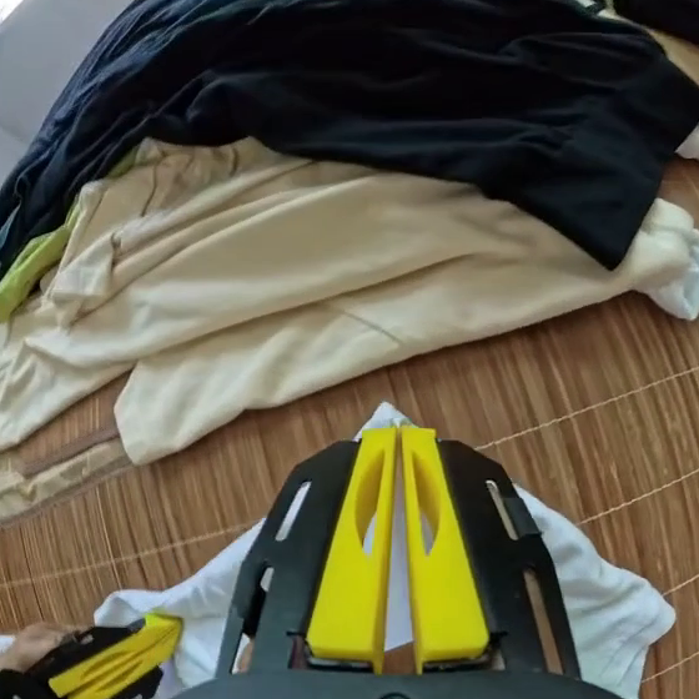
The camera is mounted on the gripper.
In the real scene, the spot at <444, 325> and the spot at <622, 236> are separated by thirteen centimetres, point to point.
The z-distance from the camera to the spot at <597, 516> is seventeen centimetres.
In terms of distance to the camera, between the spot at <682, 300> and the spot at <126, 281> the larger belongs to the spot at <126, 281>.
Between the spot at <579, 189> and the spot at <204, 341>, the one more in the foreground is the spot at <579, 189>.
